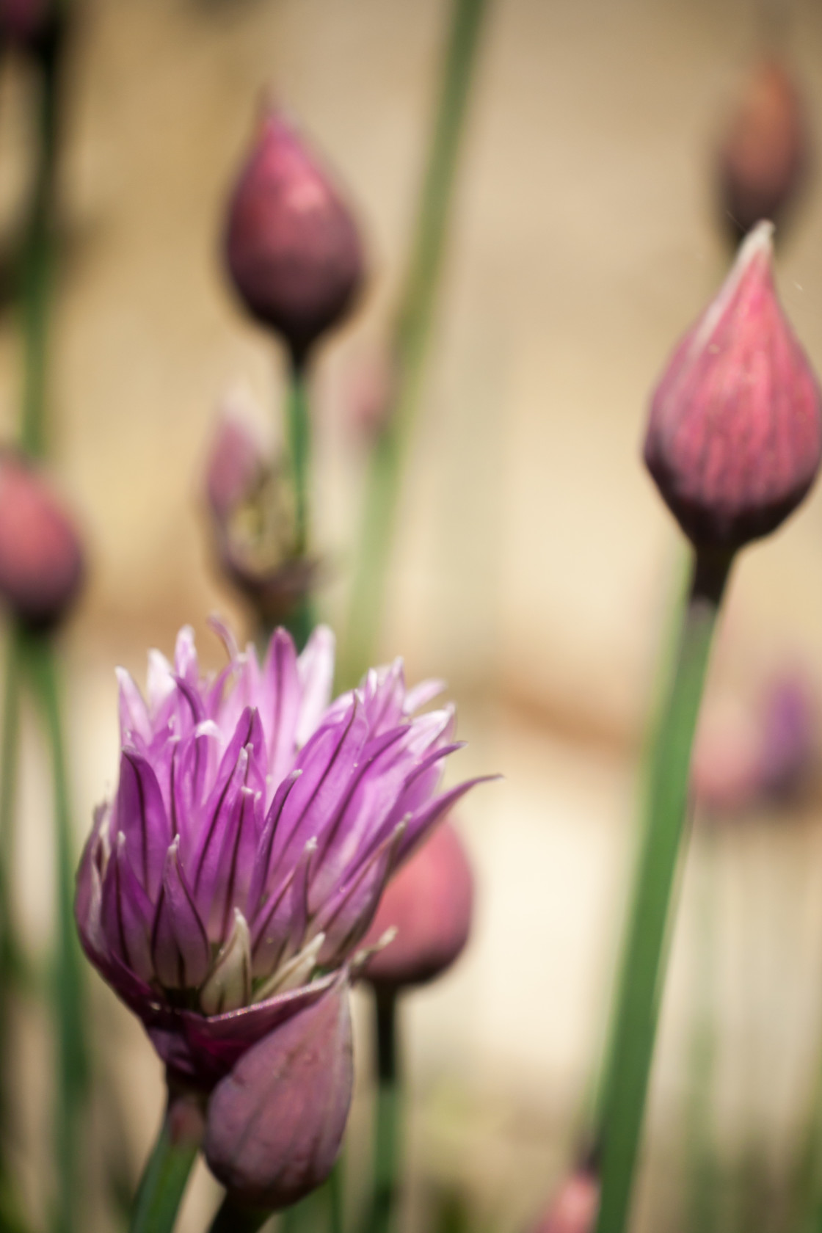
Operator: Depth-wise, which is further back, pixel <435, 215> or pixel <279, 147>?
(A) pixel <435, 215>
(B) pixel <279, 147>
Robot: A
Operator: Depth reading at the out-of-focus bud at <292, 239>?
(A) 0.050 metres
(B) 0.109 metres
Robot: B
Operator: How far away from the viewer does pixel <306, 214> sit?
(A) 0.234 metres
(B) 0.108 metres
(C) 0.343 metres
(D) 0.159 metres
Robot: B
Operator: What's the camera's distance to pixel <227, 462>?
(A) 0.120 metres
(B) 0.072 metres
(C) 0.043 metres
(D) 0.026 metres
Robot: A
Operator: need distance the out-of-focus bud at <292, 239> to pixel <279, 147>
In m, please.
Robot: 0.006 metres
